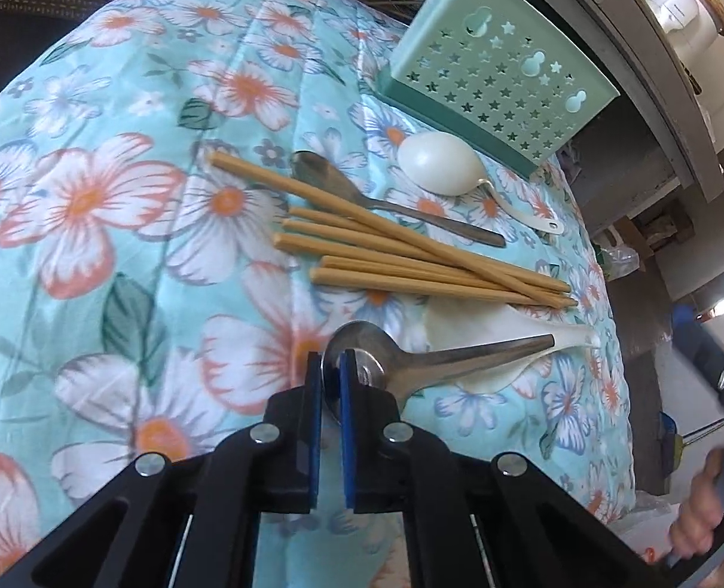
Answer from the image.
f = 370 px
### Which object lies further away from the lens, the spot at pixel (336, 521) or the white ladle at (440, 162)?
The white ladle at (440, 162) sits farther back.

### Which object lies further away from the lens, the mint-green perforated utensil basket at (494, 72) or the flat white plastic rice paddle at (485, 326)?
The mint-green perforated utensil basket sits farther back.

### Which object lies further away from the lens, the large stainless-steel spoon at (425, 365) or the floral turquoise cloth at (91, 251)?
The large stainless-steel spoon sits farther back.

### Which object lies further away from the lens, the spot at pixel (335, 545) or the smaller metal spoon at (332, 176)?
The smaller metal spoon at (332, 176) sits farther back.

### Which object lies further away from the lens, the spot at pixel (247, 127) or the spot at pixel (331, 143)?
The spot at pixel (331, 143) sits farther back.

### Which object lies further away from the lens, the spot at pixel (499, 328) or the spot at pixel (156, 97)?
The spot at pixel (499, 328) sits farther back.

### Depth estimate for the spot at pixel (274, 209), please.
15.8cm.

